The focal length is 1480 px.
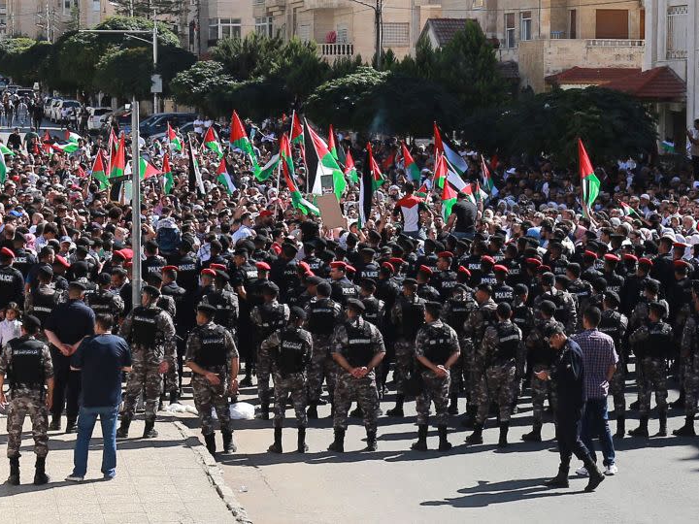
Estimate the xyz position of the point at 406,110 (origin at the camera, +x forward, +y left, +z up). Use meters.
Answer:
(42.52, -1.64, 4.38)

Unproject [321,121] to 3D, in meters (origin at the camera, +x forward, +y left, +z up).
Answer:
(46.20, 0.87, 4.39)

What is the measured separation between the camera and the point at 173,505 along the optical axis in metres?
12.6

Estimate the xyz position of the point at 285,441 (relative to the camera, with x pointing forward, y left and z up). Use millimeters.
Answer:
(15734, 678, -1910)

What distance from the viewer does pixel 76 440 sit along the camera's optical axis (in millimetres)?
14621

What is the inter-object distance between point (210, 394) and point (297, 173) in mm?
18307

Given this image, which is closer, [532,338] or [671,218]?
[532,338]

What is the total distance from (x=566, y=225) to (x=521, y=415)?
5.79 m

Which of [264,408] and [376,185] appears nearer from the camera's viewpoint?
[264,408]

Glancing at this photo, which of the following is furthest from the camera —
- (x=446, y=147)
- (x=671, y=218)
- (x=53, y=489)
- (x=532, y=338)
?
(x=446, y=147)

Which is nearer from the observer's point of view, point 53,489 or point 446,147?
point 53,489

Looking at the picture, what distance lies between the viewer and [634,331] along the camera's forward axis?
640 inches

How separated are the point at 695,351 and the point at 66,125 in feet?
192

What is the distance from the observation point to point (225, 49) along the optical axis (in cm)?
6171

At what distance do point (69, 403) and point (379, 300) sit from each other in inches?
150

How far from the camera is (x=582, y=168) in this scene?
23.8 meters

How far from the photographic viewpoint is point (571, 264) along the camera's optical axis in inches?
674

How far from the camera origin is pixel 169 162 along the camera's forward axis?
32.9m

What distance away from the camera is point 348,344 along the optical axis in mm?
14985

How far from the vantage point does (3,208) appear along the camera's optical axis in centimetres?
2484

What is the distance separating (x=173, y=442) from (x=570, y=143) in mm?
20328

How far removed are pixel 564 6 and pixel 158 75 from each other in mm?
22443

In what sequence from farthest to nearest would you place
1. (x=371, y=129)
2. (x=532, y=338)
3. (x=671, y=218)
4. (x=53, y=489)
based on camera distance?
(x=371, y=129) → (x=671, y=218) → (x=532, y=338) → (x=53, y=489)
